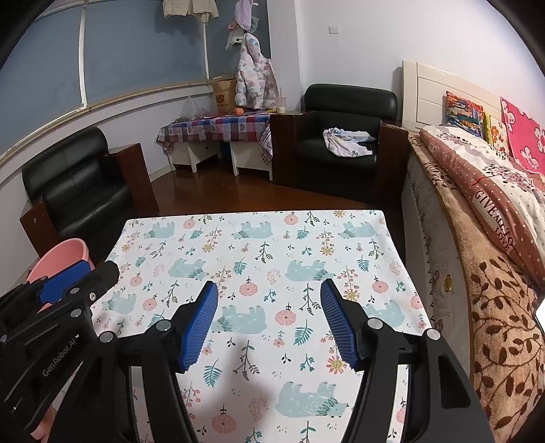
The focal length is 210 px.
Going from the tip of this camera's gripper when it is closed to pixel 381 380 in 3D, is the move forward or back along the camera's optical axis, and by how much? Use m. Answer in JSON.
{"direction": "back", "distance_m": 0.084}

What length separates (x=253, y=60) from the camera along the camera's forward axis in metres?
1.399

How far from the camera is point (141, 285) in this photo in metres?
0.268

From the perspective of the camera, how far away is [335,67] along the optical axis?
4.614 feet

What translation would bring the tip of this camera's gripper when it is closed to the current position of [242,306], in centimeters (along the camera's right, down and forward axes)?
(-3.5, 5.6, 11.2)

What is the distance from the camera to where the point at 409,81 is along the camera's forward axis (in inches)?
42.34

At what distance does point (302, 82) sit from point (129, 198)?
1742mm

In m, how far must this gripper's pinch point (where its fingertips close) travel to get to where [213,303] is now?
0.039

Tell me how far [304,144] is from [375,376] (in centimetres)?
142.1

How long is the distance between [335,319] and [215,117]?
1914 mm

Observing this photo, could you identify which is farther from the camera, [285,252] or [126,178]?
[126,178]

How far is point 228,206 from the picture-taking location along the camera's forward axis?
1413 millimetres

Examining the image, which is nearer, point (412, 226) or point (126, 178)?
point (412, 226)

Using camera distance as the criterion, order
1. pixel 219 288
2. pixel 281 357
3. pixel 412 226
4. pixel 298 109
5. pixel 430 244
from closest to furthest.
1. pixel 281 357
2. pixel 219 288
3. pixel 430 244
4. pixel 412 226
5. pixel 298 109

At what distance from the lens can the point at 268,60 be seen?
4.742 feet

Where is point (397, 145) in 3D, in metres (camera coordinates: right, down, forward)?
(0.743, -0.501, 0.991)

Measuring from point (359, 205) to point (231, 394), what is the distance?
132.3cm

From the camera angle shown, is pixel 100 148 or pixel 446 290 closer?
pixel 446 290

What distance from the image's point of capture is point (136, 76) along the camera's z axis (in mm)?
1284

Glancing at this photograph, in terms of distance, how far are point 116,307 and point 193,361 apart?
259 mm

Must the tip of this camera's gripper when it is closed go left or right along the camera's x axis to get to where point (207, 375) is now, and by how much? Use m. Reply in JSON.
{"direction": "left", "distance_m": 0.066}

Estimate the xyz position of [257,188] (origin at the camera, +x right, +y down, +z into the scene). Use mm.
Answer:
(-107, -324, 1589)

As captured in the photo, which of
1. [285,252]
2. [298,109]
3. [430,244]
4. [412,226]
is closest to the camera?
[285,252]

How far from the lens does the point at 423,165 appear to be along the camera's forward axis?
2.192 feet

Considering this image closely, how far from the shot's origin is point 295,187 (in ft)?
5.041

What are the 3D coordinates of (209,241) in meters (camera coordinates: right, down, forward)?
(-0.103, 0.018, 0.340)

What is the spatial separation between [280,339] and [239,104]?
1867 millimetres
